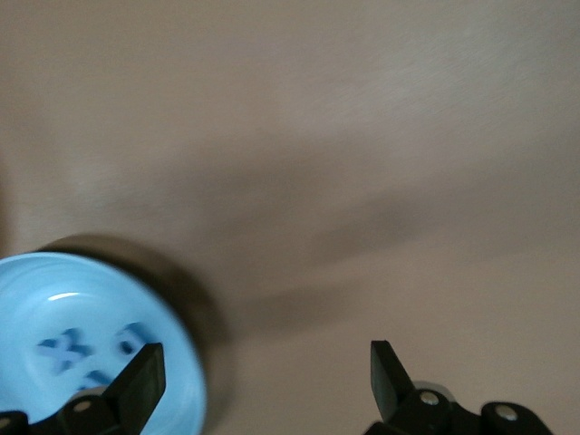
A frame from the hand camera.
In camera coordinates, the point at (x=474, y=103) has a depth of 208 mm.
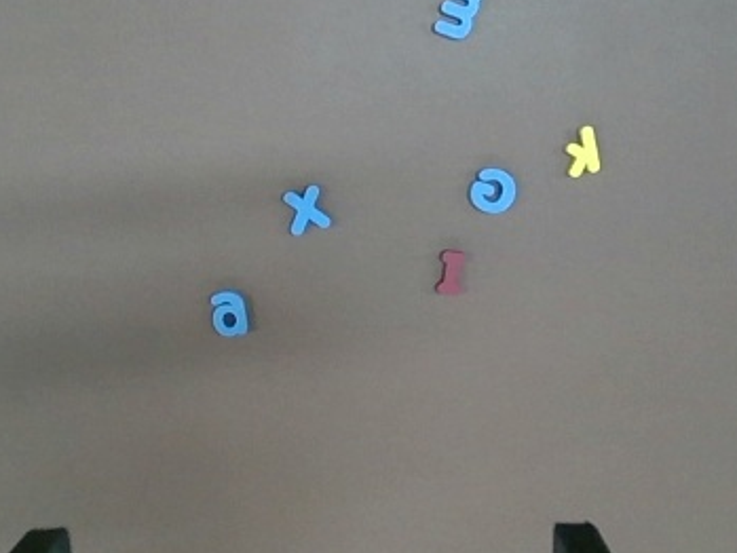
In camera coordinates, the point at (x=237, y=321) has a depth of 592 mm.
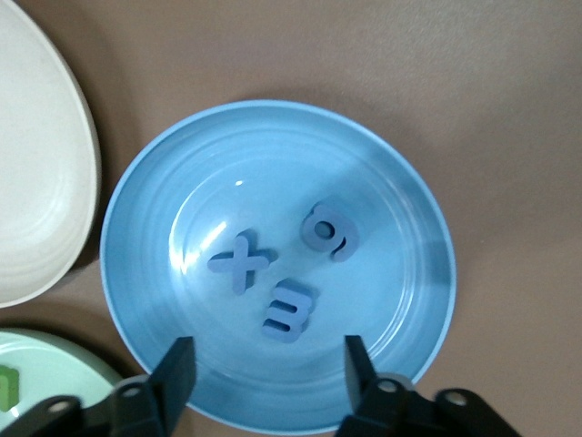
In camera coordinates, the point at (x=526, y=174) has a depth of 187 mm.
